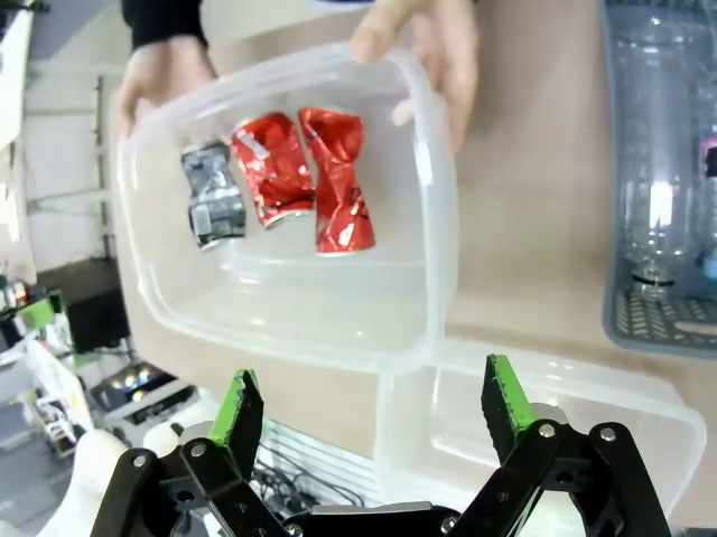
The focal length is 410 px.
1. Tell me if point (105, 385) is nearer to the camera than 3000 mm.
Yes
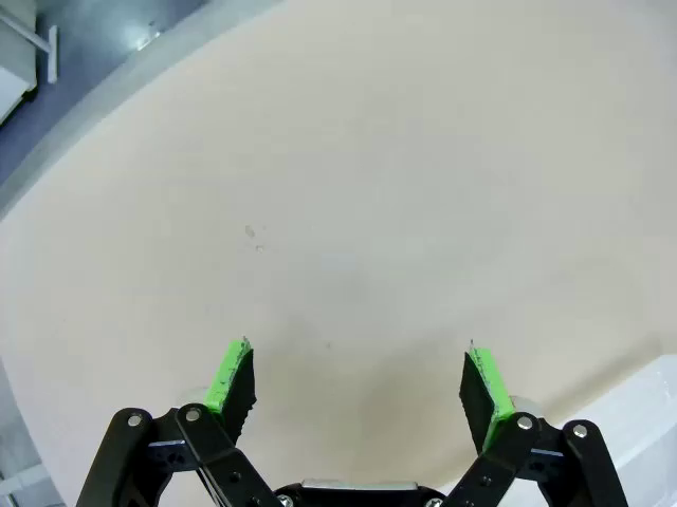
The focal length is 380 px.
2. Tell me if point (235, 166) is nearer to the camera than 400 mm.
Yes
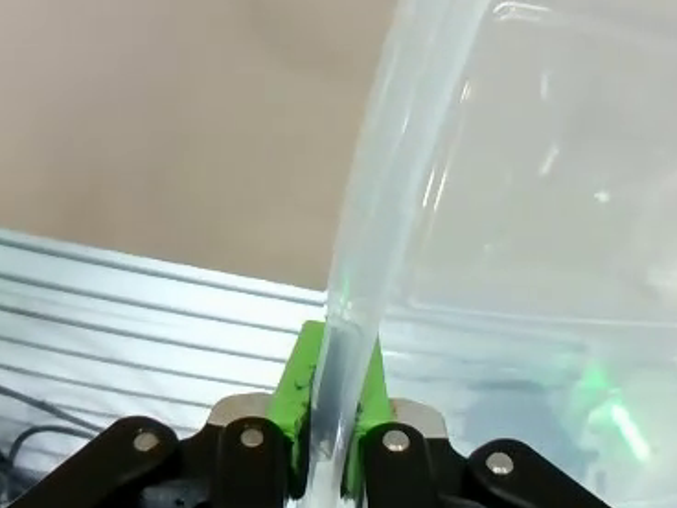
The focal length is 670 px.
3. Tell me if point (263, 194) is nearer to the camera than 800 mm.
Yes
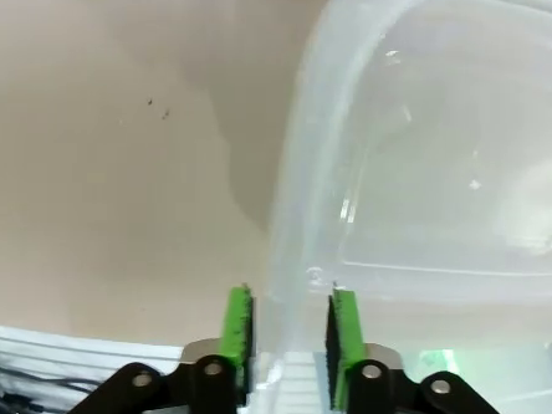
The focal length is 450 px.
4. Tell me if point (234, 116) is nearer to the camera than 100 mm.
No
